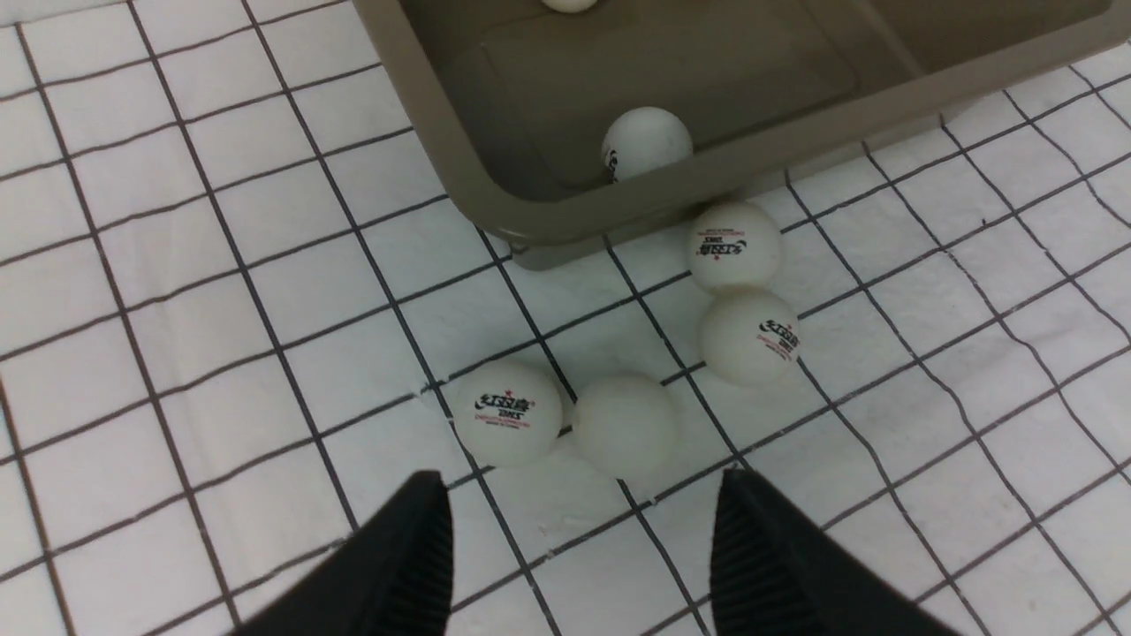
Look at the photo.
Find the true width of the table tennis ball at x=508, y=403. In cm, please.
The width across the table tennis ball at x=508, y=403 works out to 3.8cm.

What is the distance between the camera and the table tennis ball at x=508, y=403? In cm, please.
The distance between the lens and the table tennis ball at x=508, y=403 is 27.2cm.

